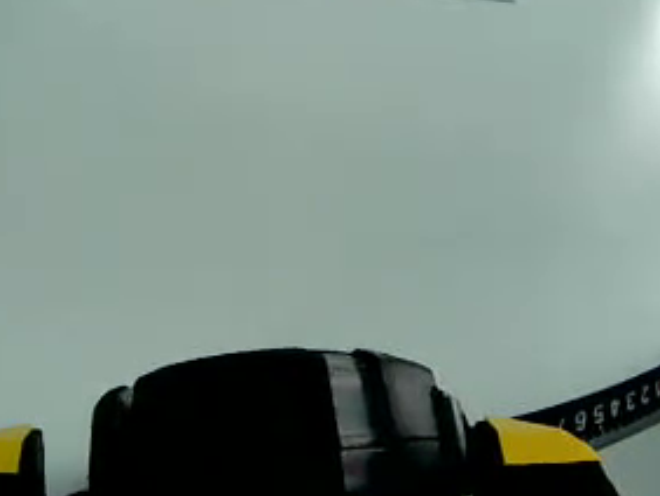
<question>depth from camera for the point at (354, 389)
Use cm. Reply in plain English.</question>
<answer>The point at (354, 389) lies at roughly 8.5 centimetres from the camera.</answer>
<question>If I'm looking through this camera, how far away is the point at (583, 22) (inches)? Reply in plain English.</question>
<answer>The camera sees the point at (583, 22) at a depth of 14.6 inches.</answer>
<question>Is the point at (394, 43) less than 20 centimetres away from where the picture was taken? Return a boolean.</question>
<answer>False</answer>
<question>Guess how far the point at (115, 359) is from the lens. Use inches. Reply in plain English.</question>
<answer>Relative to the camera, the point at (115, 359) sits at a depth of 6.1 inches.</answer>
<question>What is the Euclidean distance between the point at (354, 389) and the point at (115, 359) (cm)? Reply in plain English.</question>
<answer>The real-world distance between the point at (354, 389) and the point at (115, 359) is approximately 10.4 centimetres.</answer>
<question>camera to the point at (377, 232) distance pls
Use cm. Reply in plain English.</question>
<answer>The z-distance from the camera to the point at (377, 232) is 20.3 centimetres.</answer>
